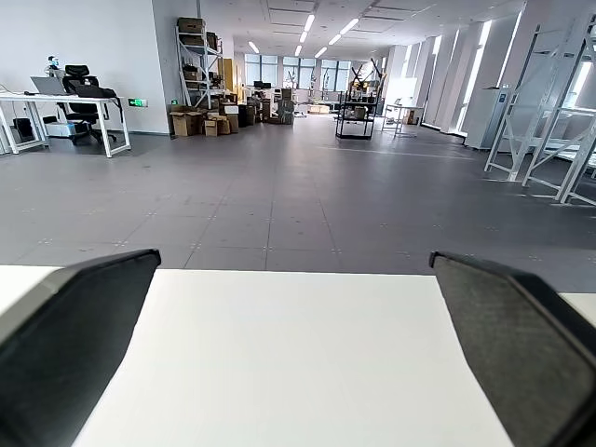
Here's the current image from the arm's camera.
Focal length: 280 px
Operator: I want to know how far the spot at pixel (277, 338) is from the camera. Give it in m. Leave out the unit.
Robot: 0.34
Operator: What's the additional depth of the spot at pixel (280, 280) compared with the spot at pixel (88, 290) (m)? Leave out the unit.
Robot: 0.35
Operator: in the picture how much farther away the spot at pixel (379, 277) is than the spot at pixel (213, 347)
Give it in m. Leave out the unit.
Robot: 0.11
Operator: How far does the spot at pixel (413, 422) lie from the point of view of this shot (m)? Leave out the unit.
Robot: 0.26
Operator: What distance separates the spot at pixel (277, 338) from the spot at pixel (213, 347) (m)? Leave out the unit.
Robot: 0.07
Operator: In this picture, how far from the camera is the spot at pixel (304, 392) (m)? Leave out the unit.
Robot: 0.28
